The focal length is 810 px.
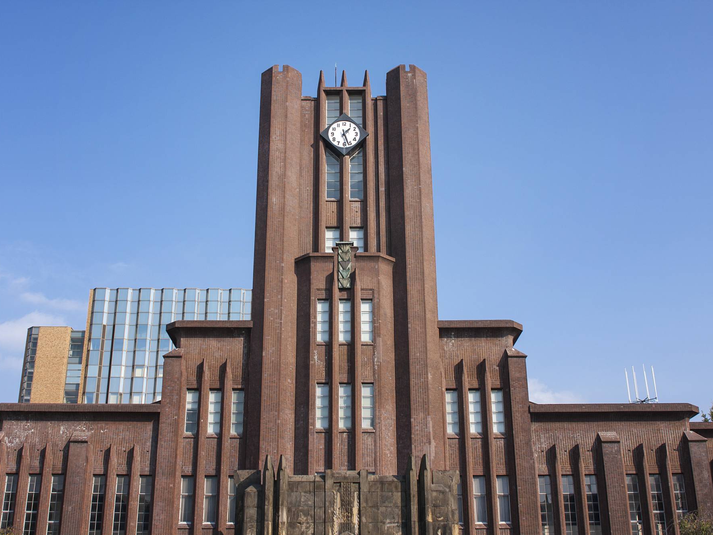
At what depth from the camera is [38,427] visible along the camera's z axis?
124ft

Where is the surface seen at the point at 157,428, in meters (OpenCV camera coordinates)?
(-9.28, 7.52, 37.65)

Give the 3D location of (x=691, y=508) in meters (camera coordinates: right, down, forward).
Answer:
(15.29, 10.99, 37.17)

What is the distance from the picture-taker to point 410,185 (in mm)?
41138

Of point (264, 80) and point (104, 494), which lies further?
point (264, 80)

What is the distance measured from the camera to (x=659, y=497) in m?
37.6

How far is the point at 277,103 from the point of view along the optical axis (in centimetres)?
4272

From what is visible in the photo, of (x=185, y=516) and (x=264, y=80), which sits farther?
(x=264, y=80)

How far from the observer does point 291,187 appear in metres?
41.4

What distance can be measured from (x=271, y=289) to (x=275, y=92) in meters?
11.1

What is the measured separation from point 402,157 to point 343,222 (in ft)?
15.0

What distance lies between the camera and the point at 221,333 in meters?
39.2

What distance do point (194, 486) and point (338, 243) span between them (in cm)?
1328

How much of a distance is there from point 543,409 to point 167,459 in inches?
691

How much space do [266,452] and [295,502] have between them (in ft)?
18.7

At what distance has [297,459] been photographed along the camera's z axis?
120 ft

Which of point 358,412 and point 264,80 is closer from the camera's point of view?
point 358,412

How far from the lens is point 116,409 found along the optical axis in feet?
123

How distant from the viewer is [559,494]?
37140 millimetres

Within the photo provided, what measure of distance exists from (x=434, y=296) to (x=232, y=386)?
34.9 feet

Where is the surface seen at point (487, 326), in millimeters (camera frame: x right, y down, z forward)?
(6349, 2873, 39316)
